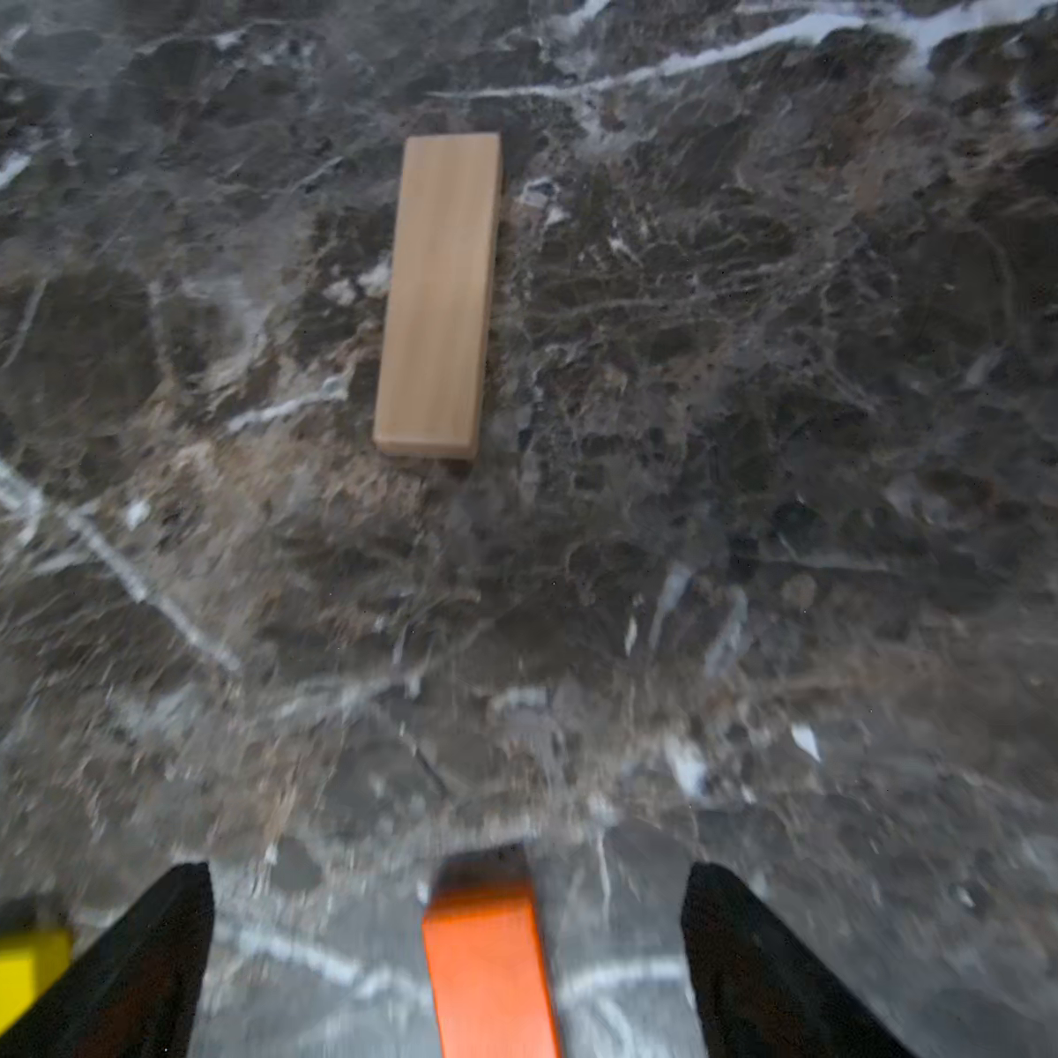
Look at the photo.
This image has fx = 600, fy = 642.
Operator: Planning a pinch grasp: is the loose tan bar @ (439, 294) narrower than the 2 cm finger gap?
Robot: nope
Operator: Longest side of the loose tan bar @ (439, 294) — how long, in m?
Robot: 0.092 m, roughly.
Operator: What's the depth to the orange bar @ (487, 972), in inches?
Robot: Maybe 5.8 in.
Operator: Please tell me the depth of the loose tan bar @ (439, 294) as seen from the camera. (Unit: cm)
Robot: It's about 17.4 cm away.
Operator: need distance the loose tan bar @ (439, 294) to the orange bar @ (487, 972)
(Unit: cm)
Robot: Around 17.0 cm.
